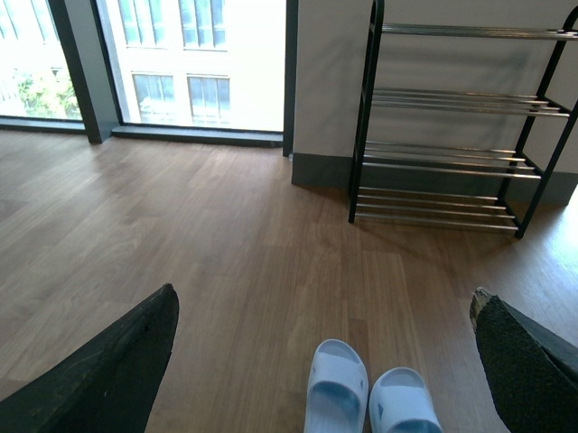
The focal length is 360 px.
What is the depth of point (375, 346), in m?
0.684
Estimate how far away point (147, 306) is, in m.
0.086
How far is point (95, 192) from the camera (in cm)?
122.2
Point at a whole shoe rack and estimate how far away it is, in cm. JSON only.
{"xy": [502, 164], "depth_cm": 115.1}
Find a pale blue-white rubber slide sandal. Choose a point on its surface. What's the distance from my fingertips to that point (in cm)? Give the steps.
Where the fingertips would meet: at (320, 297), depth ≈ 10.2 cm
Pale blue-white rubber slide sandal: at (338, 390), depth ≈ 57.1 cm
Forward = object depth - fingertip depth = 57.1 - 10.2 = 46.9 cm
Right of the fingertips ≈ 6.9 cm
Down from the fingertips ≈ 24.7 cm
Total distance = √(forward² + right² + down²) = √(46.9² + 6.9² + 24.7²) = 53.5 cm
